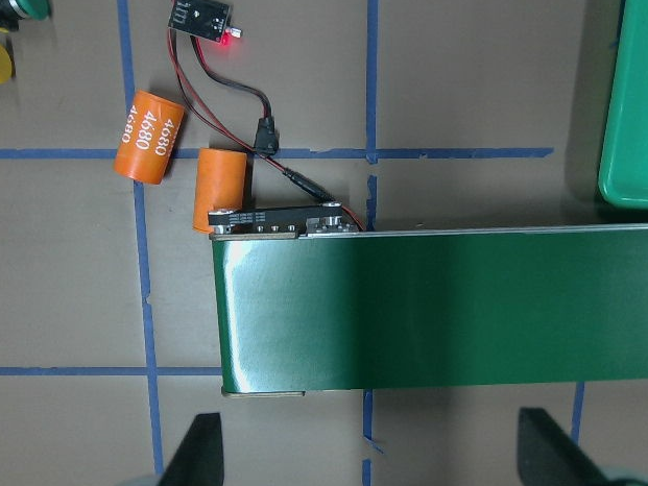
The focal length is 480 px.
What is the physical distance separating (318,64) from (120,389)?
414 mm

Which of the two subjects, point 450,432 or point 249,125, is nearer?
point 249,125

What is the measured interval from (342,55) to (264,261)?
0.21m

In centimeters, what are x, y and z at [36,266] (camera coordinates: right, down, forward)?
(-30.7, 2.5, 51.8)

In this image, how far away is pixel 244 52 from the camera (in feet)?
1.56

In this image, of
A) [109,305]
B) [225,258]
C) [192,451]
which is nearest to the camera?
[192,451]

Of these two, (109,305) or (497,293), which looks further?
(109,305)

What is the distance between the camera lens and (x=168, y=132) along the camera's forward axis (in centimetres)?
45.7

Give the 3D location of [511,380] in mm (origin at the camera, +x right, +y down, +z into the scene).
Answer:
(179, 131, 457)

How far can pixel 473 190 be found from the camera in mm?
499

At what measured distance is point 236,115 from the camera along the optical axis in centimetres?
48.8

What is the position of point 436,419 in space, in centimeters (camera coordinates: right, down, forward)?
(12.8, 20.2, 54.9)

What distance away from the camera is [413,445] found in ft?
1.82

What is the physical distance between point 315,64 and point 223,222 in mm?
182

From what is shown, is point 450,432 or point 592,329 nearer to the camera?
point 592,329

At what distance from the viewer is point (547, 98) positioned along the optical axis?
18.94 inches

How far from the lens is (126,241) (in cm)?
51.3

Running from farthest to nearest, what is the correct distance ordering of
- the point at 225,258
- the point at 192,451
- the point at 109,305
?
the point at 109,305 > the point at 225,258 > the point at 192,451

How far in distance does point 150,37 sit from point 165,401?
38.7 centimetres

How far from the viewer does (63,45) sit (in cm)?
47.6

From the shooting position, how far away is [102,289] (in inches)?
20.59

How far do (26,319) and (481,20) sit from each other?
56.6 cm

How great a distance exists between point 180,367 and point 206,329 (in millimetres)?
55
